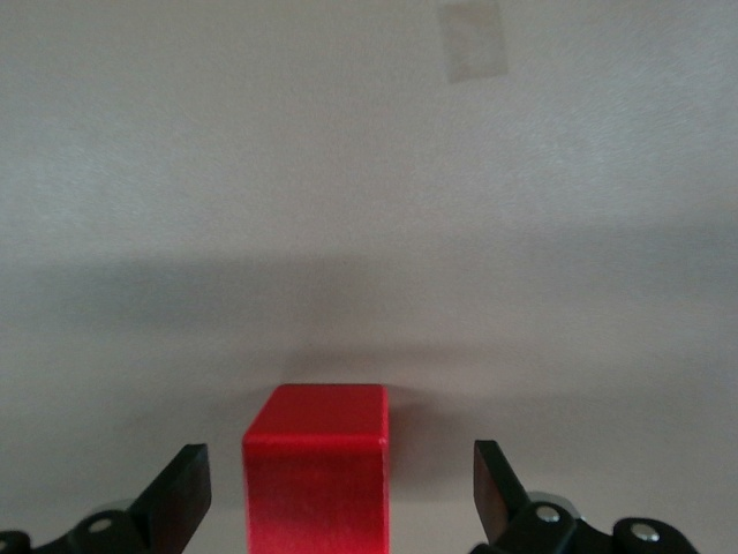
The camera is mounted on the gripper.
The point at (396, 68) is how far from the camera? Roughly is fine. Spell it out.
One hundred seventy-four millimetres.
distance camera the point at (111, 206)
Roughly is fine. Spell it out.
One hundred eighty-four millimetres.
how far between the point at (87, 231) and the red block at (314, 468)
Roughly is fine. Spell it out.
One hundred thirty-six millimetres.
